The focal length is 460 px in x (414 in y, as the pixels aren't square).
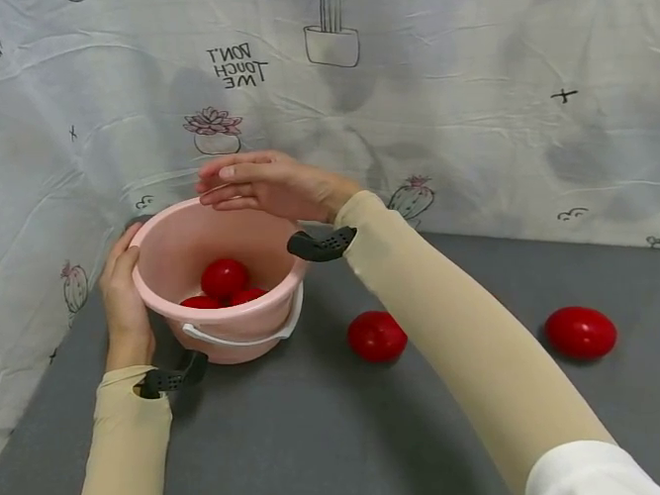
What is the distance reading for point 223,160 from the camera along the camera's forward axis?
0.460 metres

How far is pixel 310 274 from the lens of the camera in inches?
25.23

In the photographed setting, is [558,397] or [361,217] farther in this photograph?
[361,217]

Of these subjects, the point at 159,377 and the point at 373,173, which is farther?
the point at 373,173

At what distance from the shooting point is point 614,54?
0.506 m

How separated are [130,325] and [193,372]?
3.21 inches

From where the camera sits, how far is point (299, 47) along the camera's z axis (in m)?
0.516

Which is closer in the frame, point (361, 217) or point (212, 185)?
point (361, 217)

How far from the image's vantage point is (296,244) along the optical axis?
44.0 cm

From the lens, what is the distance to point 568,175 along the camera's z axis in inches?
25.58

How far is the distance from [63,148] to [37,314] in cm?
21.9

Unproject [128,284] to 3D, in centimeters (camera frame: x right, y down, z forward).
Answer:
(-19.5, 4.0, 42.4)

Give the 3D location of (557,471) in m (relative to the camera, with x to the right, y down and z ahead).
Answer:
(0.123, 0.137, 0.283)

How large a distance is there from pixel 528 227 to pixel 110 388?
61.5cm

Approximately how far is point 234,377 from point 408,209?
14.31 inches

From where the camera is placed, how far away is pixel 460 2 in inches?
18.60

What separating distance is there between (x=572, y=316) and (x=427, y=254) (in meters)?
0.281

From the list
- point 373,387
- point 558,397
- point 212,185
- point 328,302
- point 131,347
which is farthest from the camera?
point 328,302

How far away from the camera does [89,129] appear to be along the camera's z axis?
0.555m

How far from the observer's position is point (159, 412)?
413mm

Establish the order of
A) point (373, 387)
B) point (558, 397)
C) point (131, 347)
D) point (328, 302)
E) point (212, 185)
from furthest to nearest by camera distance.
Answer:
point (328, 302) → point (373, 387) → point (212, 185) → point (131, 347) → point (558, 397)

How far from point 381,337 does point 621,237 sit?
419 millimetres

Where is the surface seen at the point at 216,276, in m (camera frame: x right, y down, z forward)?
(-0.148, 0.042, 0.586)
